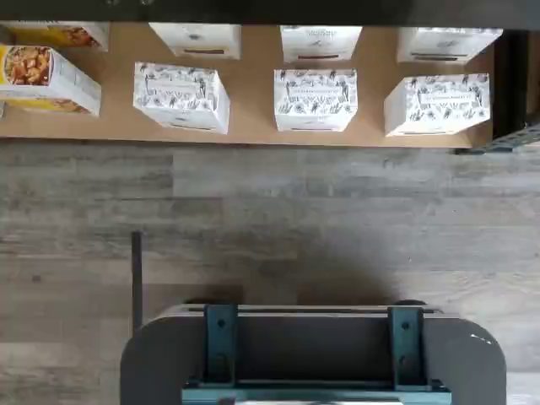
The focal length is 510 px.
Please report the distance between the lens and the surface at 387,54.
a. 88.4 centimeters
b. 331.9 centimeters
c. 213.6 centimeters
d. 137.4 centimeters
a.

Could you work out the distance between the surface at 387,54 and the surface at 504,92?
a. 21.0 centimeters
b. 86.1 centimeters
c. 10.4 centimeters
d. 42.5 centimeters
a.

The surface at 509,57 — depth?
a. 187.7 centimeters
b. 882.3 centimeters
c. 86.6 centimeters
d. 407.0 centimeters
c.

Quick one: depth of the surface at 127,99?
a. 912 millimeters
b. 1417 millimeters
a.

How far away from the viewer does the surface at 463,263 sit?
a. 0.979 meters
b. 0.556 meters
a.

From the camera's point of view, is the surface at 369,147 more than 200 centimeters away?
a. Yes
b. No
b.

